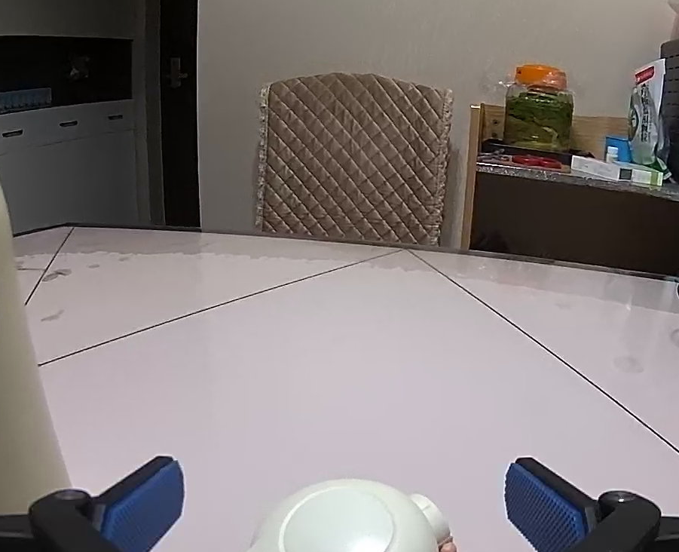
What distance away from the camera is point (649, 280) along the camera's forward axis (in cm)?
53.1

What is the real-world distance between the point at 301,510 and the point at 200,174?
144.2 centimetres

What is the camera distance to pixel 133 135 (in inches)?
118.55

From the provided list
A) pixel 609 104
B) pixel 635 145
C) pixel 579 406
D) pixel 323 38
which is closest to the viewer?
pixel 579 406

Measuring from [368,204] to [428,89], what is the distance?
28.7 cm

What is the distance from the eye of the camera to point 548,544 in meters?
0.11

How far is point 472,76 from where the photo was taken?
1238 mm

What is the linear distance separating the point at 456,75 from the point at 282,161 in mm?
453

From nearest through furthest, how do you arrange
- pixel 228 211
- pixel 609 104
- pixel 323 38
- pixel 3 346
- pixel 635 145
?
pixel 3 346
pixel 635 145
pixel 609 104
pixel 323 38
pixel 228 211

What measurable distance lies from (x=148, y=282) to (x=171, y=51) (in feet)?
9.61

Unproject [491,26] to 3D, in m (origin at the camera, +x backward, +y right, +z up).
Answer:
(-1.188, 0.349, 0.590)

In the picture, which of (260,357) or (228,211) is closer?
(260,357)

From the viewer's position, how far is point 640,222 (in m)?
1.12

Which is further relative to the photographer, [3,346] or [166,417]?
[166,417]

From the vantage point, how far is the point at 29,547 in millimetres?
75

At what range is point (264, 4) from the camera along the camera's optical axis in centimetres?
131.8

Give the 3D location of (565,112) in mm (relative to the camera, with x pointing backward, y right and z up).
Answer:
(-1075, 467, 349)

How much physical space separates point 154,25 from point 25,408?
10.826 ft

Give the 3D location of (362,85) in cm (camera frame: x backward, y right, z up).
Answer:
(-118.4, 5.0, 41.8)

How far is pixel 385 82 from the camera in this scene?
1176mm

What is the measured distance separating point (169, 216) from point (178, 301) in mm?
2995

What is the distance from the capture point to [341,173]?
122.9 centimetres

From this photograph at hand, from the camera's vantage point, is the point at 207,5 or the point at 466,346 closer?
the point at 466,346
